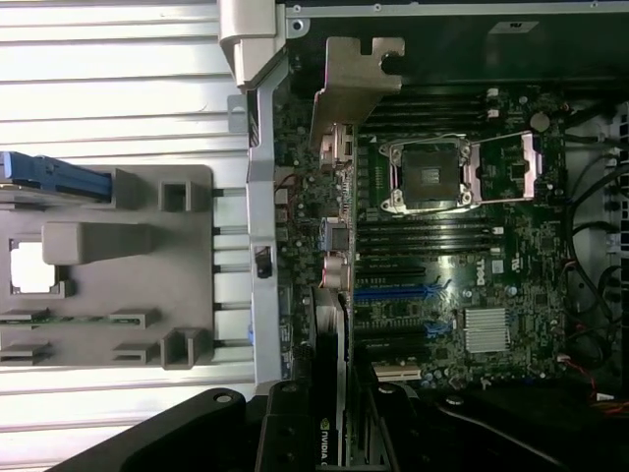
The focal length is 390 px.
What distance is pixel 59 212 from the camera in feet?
1.295

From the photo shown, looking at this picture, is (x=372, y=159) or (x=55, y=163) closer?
(x=55, y=163)

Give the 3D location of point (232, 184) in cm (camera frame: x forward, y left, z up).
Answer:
(40.7, 8.5, 5.9)

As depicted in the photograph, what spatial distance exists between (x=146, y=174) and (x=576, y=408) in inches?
18.40

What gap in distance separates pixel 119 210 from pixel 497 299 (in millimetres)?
395

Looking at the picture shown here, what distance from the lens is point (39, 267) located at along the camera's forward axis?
38.2cm

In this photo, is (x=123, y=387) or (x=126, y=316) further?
(x=123, y=387)

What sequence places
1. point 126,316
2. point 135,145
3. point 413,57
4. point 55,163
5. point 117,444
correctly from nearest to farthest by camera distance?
point 117,444 → point 55,163 → point 413,57 → point 126,316 → point 135,145

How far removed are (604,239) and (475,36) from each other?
0.908 ft

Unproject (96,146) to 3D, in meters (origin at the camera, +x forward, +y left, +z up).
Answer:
(0.401, 0.227, 0.099)

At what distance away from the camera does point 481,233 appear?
1.285 ft

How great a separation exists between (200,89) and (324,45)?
0.173 metres

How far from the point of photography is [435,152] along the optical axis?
38.8 centimetres

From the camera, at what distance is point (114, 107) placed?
0.400 m

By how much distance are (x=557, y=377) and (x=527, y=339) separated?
5.2 centimetres

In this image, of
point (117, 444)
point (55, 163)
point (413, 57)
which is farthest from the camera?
point (413, 57)

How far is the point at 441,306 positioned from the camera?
395 mm

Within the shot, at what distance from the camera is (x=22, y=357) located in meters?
0.379

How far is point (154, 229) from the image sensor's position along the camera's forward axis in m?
0.401

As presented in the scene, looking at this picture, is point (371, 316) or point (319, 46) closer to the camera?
point (319, 46)

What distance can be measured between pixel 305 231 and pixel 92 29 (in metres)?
0.304

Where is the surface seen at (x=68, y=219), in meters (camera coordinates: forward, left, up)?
(0.396, 0.253, 0.021)

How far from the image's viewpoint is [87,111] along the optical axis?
40.0 centimetres
